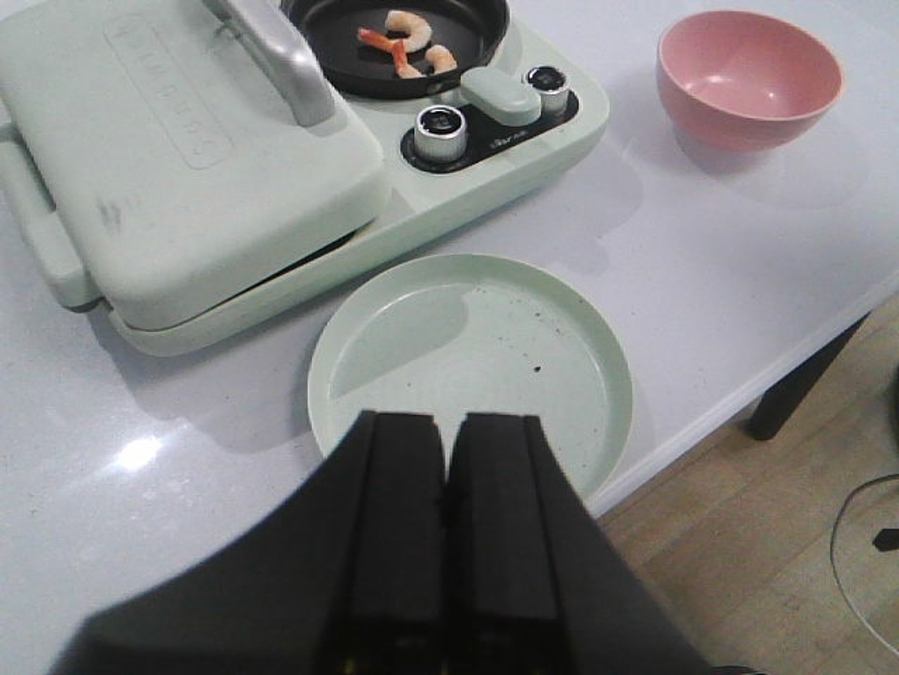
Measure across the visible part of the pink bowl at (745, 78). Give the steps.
Real size ≈ 13.7 cm
Opposite edges: (658, 80), (842, 80)
Apparent size = 842 - 658 = 184 px
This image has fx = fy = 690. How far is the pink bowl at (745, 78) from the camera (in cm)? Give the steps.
Depth = focal length × real size / apparent size = 690 × 13.7 / 184 = 51.4 cm
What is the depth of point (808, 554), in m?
1.19
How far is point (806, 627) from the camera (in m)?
1.12
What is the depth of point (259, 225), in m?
0.35
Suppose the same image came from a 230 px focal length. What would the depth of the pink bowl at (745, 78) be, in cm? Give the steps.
Depth = focal length × real size / apparent size = 230 × 13.7 / 184 = 17.1 cm
